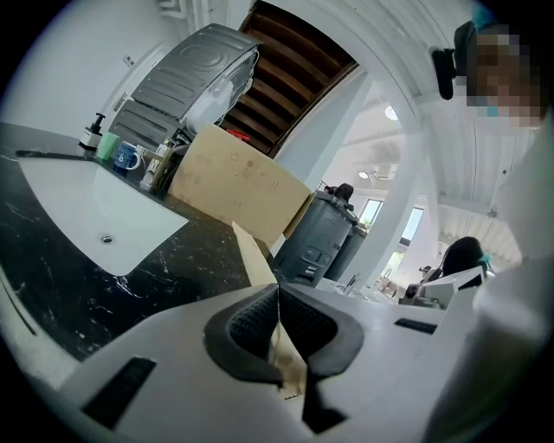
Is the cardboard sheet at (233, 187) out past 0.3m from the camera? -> yes
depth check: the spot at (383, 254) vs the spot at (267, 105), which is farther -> spot at (267, 105)
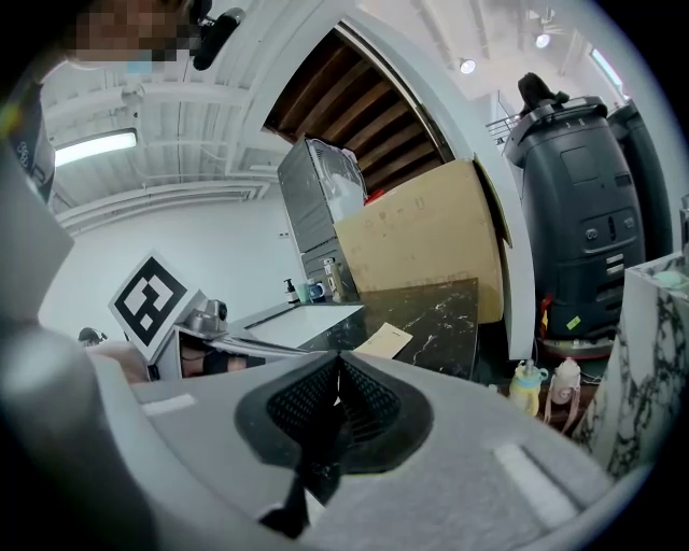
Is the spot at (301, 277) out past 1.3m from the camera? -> yes
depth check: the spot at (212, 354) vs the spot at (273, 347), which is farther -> spot at (273, 347)
